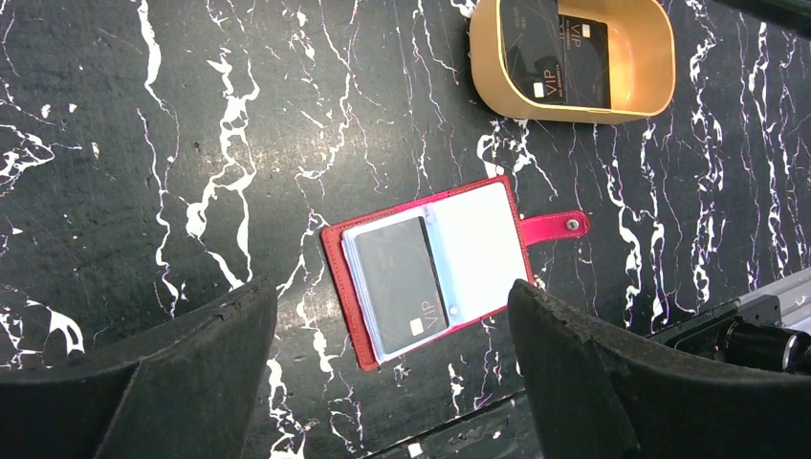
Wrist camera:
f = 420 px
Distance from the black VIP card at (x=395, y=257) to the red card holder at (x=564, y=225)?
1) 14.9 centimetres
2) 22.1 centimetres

1)

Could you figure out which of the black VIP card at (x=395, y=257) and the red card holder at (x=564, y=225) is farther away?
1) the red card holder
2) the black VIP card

1)

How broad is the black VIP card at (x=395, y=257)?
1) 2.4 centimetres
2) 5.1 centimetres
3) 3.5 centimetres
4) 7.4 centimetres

2)

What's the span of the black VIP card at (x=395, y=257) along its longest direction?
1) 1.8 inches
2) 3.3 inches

2)

